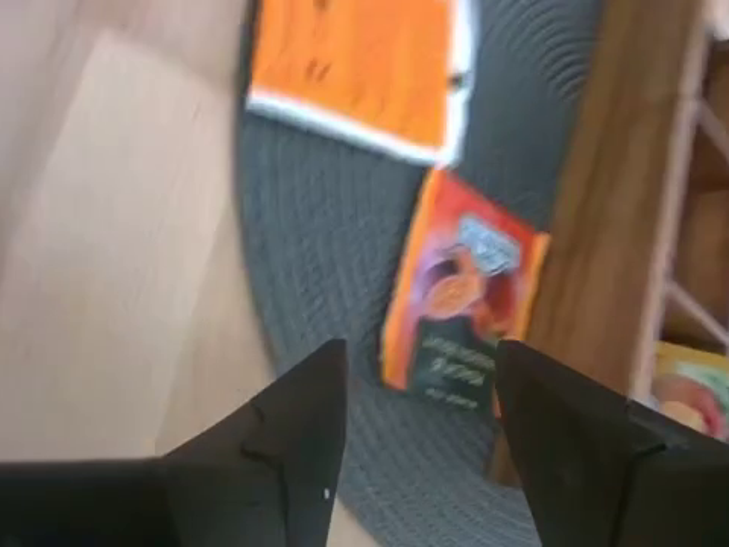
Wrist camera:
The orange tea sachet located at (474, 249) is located 2.9 inches from the end effector's fingertips.
